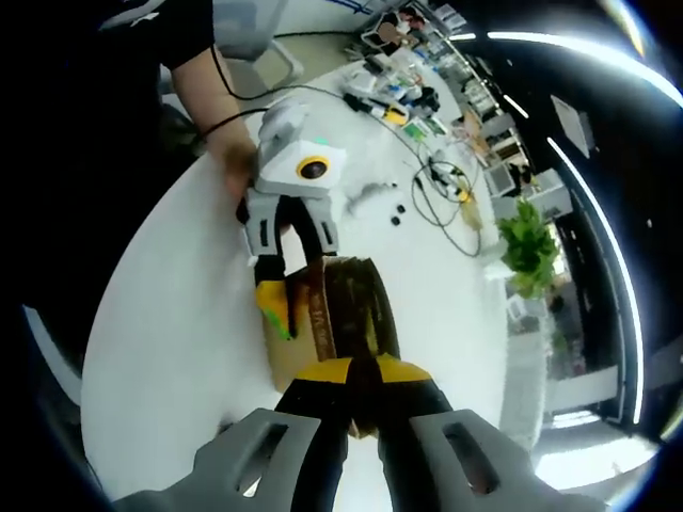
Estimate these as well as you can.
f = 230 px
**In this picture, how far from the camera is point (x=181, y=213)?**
Approx. 20.2 cm

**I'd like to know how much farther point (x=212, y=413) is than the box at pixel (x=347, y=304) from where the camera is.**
Approx. 3.1 cm

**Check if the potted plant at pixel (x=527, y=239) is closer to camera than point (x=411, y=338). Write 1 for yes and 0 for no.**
0

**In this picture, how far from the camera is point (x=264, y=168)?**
Approx. 16.4 cm

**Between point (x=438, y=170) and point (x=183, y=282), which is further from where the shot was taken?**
Point (x=438, y=170)

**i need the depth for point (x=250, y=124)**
Approx. 29.4 cm

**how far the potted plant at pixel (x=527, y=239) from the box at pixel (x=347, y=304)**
Approx. 73.8 cm

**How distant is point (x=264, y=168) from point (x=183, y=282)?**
Approx. 15.2 cm

